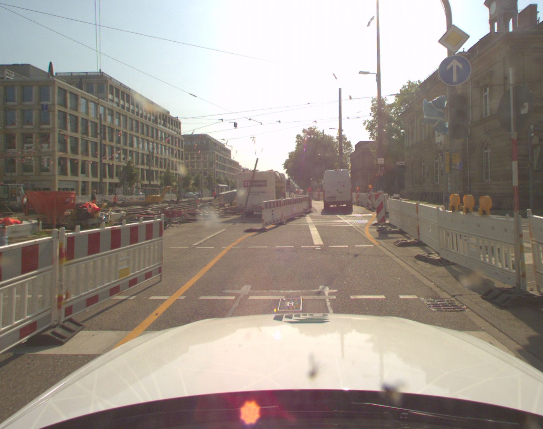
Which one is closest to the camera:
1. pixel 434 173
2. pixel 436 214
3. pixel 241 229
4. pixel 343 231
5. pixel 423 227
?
pixel 436 214

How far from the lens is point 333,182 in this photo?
21500 millimetres

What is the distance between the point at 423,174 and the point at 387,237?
26.3 metres

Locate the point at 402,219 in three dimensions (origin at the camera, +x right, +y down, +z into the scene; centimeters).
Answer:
(416, 17, 1039)

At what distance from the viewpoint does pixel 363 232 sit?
11.2 m

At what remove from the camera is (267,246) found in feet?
29.1

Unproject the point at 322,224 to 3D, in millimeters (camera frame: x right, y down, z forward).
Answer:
(2121, 408, 13779)

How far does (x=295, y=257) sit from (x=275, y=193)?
1035 centimetres

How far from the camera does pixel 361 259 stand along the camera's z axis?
22.5 feet

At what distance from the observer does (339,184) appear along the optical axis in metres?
21.4

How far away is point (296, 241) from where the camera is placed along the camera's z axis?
31.3 ft

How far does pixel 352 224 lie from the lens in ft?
43.8

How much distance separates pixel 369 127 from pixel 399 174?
39.1 feet

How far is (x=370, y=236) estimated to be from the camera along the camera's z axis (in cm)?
1007

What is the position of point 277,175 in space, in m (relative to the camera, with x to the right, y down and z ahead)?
(0.32, -2.11, 18.17)

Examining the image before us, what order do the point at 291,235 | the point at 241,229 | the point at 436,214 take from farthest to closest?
the point at 241,229, the point at 291,235, the point at 436,214

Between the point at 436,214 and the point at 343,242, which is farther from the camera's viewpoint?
the point at 343,242

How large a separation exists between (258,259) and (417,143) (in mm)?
30852

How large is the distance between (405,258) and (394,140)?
55.9 m

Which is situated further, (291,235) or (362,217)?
(362,217)

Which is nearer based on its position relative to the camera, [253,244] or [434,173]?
[253,244]

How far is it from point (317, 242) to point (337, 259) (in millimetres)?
2126

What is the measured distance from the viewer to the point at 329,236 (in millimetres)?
10237
